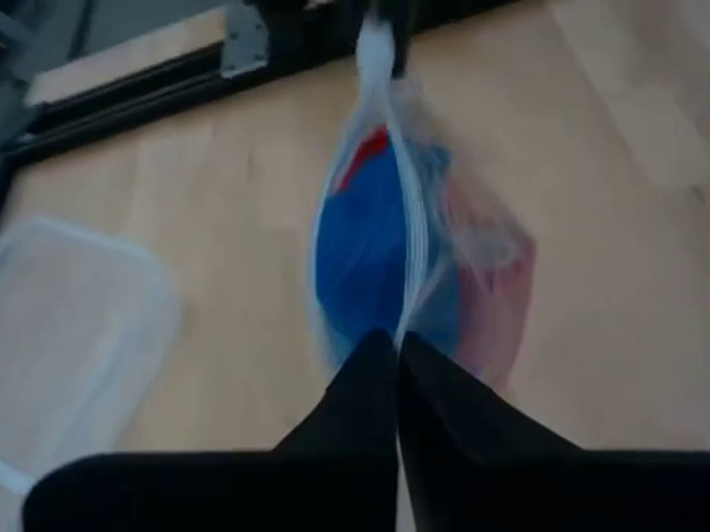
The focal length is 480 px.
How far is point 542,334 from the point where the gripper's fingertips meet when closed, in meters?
0.235

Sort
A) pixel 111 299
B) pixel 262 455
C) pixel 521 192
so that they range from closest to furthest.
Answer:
pixel 262 455, pixel 521 192, pixel 111 299

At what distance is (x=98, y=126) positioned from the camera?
0.524 meters

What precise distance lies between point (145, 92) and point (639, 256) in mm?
516

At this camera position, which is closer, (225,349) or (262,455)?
(262,455)

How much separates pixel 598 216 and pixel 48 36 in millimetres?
2964

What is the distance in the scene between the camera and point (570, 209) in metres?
0.343

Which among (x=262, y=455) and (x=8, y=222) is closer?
(x=262, y=455)

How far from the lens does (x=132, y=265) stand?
16.96 inches

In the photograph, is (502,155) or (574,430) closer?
(574,430)

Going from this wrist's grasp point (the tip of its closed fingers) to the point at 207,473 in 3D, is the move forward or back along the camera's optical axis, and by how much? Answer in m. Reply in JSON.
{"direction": "back", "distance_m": 0.074}

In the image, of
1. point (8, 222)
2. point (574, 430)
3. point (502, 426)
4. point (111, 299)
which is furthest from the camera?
point (8, 222)

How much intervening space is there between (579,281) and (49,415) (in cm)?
41.6

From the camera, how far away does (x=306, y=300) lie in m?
0.364

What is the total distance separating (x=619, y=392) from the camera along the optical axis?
284 mm

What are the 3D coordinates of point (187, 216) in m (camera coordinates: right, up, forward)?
(-0.155, 0.046, 0.441)

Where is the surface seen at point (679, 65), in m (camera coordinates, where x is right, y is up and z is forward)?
(0.254, 0.157, 0.372)

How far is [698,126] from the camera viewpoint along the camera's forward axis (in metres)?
0.343

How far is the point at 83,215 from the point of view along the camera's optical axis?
1.585ft

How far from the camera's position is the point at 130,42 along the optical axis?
2.045 feet

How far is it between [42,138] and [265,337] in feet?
1.302

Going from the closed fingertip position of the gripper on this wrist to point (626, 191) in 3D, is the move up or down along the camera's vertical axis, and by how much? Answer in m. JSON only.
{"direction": "up", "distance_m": 0.073}

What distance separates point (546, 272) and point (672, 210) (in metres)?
0.094

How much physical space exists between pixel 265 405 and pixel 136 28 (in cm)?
247.7

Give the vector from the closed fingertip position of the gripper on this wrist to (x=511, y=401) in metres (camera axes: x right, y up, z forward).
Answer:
(0.088, -0.065, 0.189)

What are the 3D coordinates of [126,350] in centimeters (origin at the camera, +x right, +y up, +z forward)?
(-18.8, -7.0, 39.1)

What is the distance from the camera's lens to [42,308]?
43.6cm
